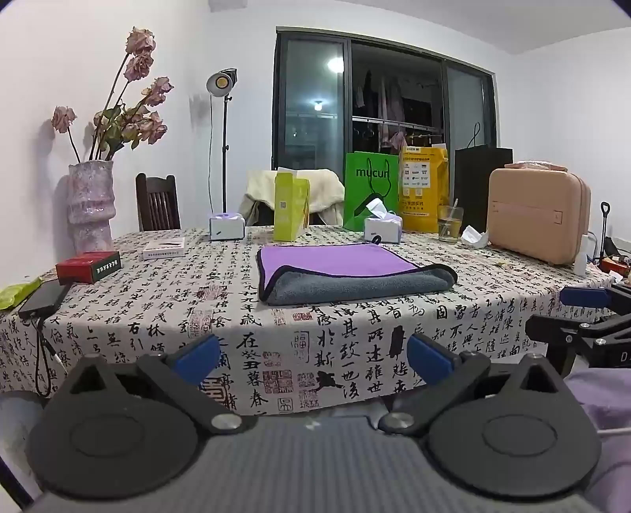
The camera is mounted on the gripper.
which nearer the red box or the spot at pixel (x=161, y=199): the red box
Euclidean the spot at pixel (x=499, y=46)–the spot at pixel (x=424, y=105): 1.421 metres
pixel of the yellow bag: (x=424, y=186)
